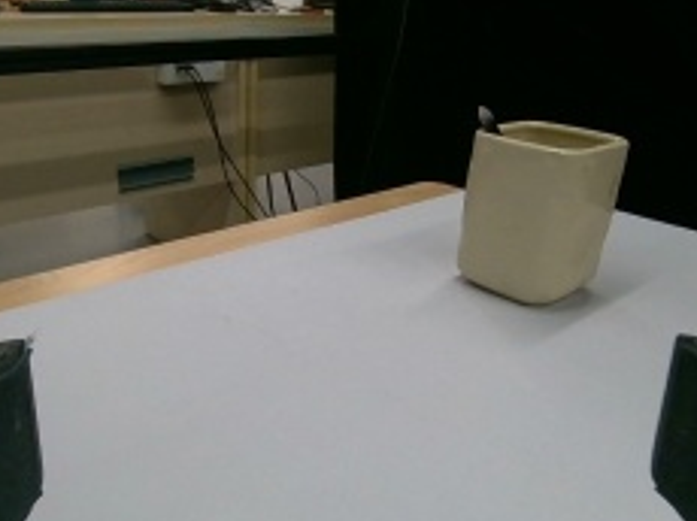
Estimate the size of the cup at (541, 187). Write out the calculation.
Physical size ~ 13.2 cm
Endpoints: (517, 302), (555, 124)
Apparent size = sqrt((555 - 517)**2 + (302 - 124)**2) = 182 px
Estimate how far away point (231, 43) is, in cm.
134.0
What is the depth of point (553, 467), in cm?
30.0
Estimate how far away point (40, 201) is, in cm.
148.9
